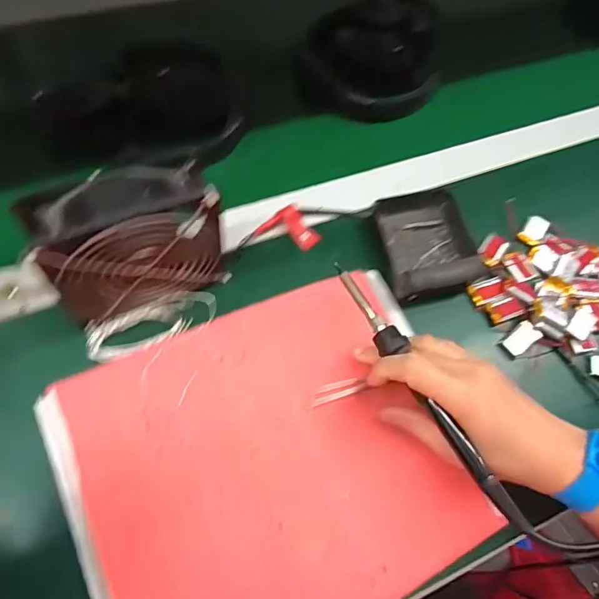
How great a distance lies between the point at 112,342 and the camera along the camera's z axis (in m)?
0.37

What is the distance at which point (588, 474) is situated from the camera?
0.29 m

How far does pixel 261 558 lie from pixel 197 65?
44.6 cm

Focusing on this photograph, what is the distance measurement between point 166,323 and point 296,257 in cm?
12.8

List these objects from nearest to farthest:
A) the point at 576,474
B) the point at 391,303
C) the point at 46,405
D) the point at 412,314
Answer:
the point at 576,474
the point at 46,405
the point at 391,303
the point at 412,314

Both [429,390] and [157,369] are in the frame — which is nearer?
[429,390]

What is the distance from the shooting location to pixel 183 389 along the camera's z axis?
0.35 metres

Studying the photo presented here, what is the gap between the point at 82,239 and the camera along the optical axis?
0.28 m

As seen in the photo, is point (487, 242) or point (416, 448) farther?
point (487, 242)

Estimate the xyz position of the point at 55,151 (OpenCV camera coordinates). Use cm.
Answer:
(-24.9, -15.1, 48.4)

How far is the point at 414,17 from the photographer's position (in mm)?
557

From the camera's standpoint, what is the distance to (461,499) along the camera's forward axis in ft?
1.08

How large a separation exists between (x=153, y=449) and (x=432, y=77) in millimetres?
463

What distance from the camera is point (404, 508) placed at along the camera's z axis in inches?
13.16

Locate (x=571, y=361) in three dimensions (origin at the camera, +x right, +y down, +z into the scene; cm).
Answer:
(23.3, 5.3, 40.6)

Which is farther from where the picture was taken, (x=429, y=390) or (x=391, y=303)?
(x=391, y=303)

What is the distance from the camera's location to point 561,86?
680mm

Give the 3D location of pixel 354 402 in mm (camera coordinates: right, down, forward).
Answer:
(41, 77, 353)

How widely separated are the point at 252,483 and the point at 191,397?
75mm

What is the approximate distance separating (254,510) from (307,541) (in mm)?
41

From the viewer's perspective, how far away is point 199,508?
0.32 meters

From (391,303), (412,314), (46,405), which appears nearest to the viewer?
(46,405)

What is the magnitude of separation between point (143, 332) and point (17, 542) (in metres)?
0.25
